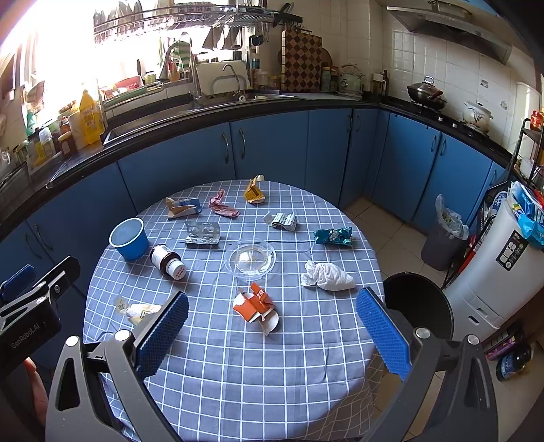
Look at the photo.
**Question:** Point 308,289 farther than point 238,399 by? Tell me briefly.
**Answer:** 0.126 m more distance.

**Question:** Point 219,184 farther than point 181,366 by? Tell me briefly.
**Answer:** 0.343 m more distance.

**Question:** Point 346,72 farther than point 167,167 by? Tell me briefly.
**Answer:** 0.641 m more distance.

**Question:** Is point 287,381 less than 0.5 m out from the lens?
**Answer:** yes

